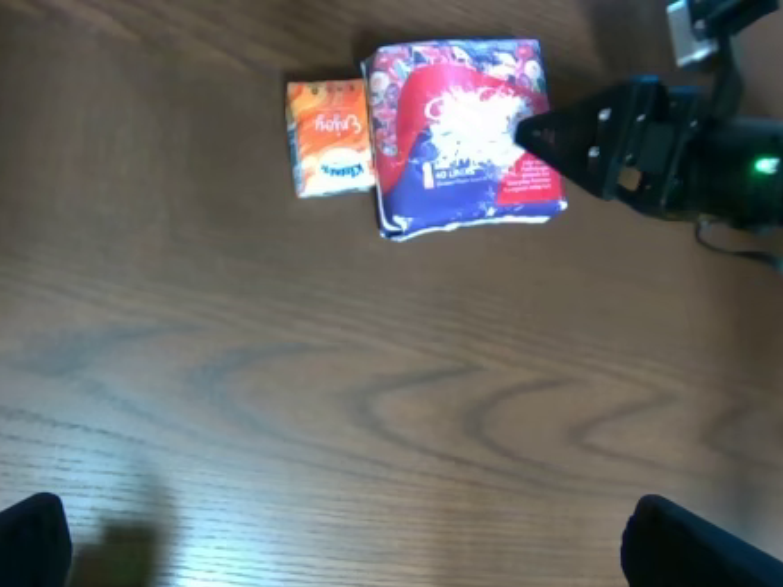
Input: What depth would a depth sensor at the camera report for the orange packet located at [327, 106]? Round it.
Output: approx. 39 cm
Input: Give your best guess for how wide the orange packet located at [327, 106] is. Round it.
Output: approx. 5 cm
